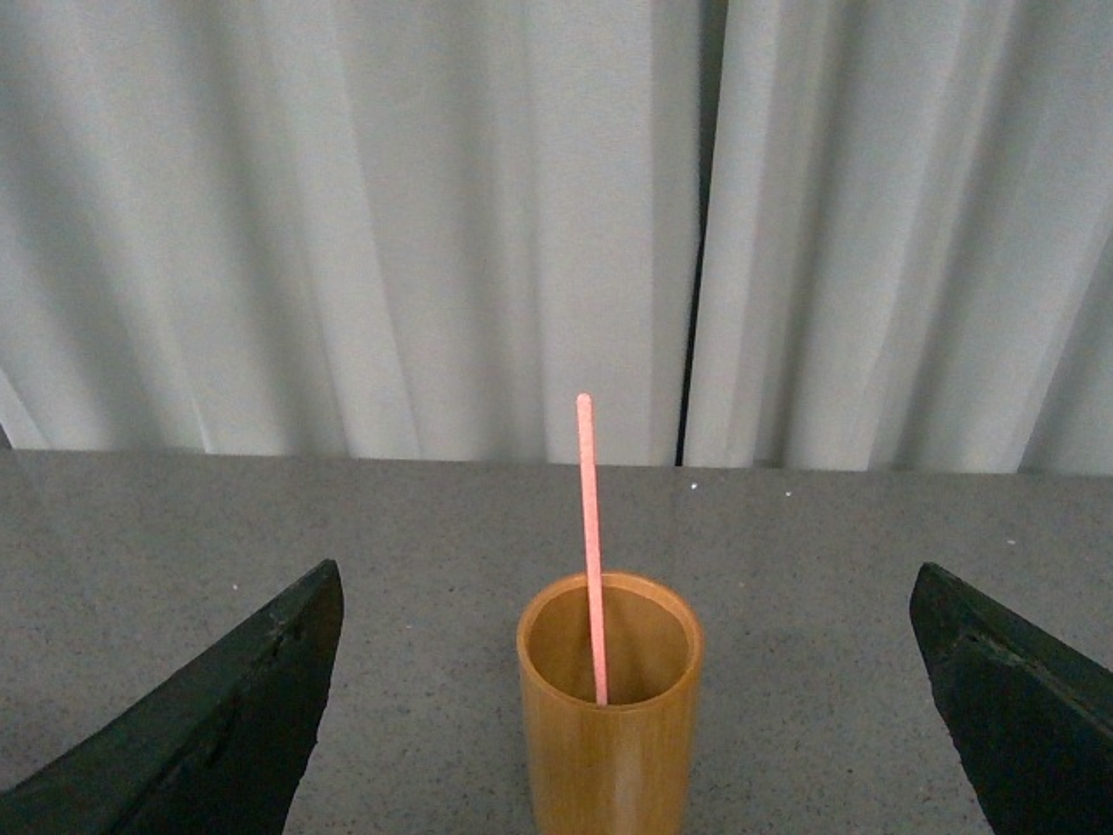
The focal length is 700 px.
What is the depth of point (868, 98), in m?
0.50
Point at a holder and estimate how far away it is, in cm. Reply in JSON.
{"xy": [611, 731], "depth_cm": 27.0}
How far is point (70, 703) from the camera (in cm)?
43.3
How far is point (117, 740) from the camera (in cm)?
6.5
